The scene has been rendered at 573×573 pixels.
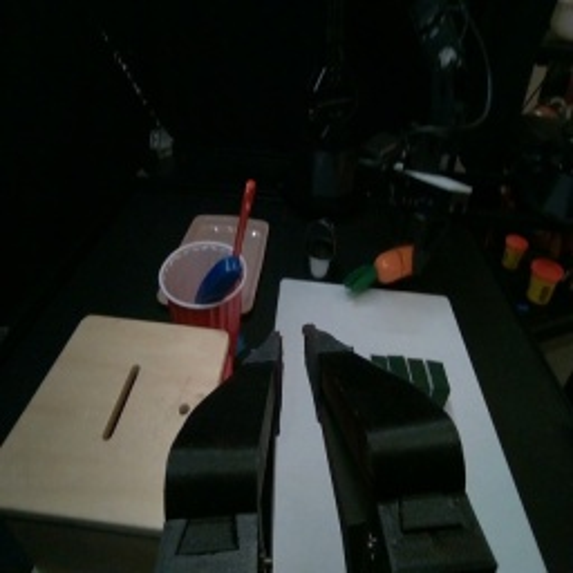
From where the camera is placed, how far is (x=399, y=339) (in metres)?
0.51

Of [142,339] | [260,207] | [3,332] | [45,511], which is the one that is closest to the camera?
[45,511]

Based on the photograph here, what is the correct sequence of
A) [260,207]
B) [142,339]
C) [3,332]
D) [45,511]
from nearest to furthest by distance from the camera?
[45,511]
[142,339]
[3,332]
[260,207]

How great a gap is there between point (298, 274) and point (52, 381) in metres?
0.39

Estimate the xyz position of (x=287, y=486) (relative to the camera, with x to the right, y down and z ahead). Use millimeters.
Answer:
(0, 158, 372)

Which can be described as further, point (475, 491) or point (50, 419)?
point (475, 491)

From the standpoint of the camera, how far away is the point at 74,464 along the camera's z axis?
248 mm

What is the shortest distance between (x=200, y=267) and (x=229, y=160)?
503mm

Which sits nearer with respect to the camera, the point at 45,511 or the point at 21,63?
the point at 45,511

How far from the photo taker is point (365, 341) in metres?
0.51

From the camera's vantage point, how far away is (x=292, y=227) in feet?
2.29

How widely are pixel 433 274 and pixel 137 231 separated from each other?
552mm

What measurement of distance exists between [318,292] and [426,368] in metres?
0.20

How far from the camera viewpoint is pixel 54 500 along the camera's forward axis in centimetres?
23.2

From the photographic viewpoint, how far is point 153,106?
898 millimetres

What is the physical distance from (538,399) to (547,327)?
0.42 m

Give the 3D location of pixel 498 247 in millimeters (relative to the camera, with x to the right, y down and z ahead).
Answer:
(586, -87, 970)

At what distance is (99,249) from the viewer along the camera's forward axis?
634 millimetres

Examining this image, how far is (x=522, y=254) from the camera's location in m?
0.91

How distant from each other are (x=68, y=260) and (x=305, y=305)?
40.8 centimetres

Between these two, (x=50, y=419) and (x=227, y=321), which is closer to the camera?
(x=50, y=419)

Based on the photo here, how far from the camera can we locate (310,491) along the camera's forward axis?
36.9cm

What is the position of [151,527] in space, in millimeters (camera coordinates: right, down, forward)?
(-88, 115, 223)
